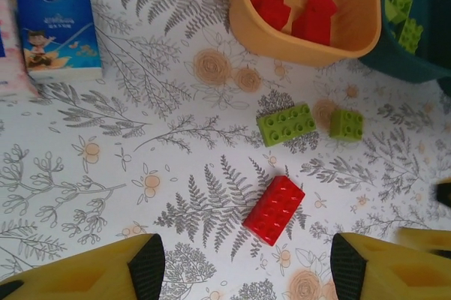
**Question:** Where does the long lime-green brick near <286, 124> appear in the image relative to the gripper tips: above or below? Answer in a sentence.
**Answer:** The long lime-green brick near <286, 124> appears above the gripper tips in the image.

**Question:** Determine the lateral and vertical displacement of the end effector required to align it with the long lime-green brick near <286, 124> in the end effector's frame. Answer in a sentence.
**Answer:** The alignment correction needed for the long lime-green brick near <286, 124> in the gripper's own frame is 0.045 metres right and 0.050 metres down.

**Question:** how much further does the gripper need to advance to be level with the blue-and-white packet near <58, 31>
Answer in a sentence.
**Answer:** In the pointing direction, the distance still to close between the jaws and the blue-and-white packet near <58, 31> is 0.174 metres.

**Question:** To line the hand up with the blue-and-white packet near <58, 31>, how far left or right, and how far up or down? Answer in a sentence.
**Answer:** Centering the claw on the blue-and-white packet near <58, 31> means moving it 0.148 metres left and 0.049 metres up.

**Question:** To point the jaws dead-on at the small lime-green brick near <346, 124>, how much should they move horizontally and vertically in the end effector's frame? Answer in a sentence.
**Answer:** To line the gripper up with the small lime-green brick near <346, 124> in its own frame, it should move 0.117 metres right and 0.058 metres down.

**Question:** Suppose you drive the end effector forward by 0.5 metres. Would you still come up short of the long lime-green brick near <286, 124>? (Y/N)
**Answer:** N

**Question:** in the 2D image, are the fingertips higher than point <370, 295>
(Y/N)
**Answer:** Y.

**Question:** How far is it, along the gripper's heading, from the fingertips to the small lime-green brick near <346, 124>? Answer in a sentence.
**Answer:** Projected onto the approach axis, the distance from the fingertips to the small lime-green brick near <346, 124> comes to 0.240 metres.

